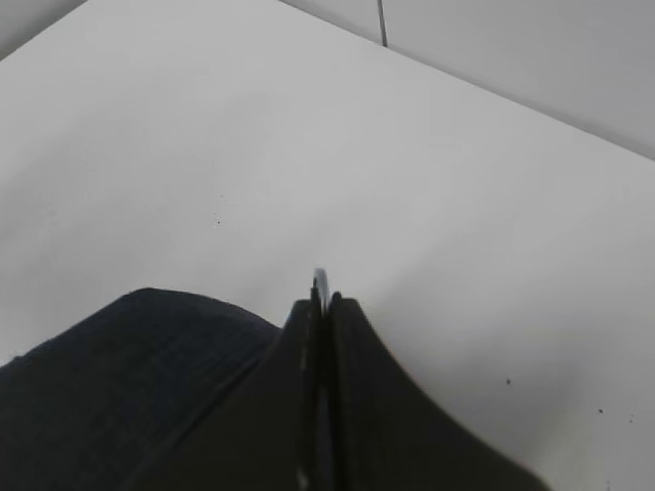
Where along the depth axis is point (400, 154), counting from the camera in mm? 399 mm.
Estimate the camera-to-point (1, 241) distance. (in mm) 454 mm.
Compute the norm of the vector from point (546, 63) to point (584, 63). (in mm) 29 mm.
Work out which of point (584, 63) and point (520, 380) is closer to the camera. Point (520, 380).
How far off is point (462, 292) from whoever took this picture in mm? 325 mm.
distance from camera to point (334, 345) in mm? 98 mm.
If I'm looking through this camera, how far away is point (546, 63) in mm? 361 mm.
